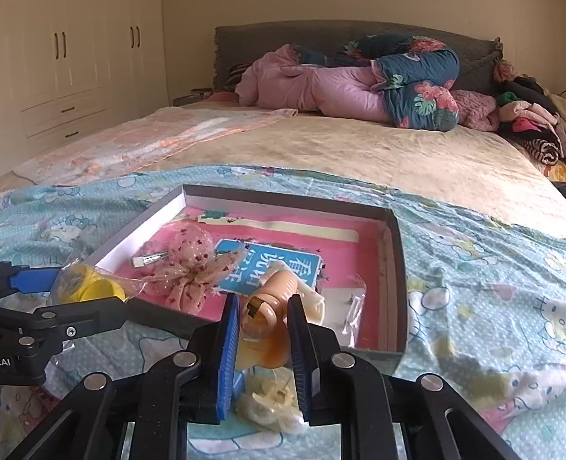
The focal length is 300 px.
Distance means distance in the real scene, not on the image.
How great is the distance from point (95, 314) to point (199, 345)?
7.6 cm

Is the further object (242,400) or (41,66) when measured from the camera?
(41,66)

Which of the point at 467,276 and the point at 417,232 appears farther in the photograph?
the point at 417,232

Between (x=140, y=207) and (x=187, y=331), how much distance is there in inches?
11.00

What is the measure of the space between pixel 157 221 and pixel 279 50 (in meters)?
1.849

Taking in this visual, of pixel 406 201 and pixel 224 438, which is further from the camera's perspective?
pixel 406 201

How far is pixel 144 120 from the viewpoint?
1.276 meters

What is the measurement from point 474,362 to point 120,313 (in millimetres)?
254

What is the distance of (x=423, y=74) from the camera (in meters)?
1.047

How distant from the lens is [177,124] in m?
1.126

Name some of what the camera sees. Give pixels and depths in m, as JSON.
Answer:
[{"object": "bag", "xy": [88, 288], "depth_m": 0.156}]

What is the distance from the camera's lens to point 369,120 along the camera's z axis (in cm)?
113.9

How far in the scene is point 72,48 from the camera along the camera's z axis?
150.8 centimetres

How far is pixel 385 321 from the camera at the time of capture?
0.806 ft

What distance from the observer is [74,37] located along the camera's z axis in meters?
1.480

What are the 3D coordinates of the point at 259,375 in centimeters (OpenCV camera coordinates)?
(-1.4, 9.8, 18.1)

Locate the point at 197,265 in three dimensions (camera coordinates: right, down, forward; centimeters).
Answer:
(-8.3, 3.4, 27.5)

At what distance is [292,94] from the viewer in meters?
1.263
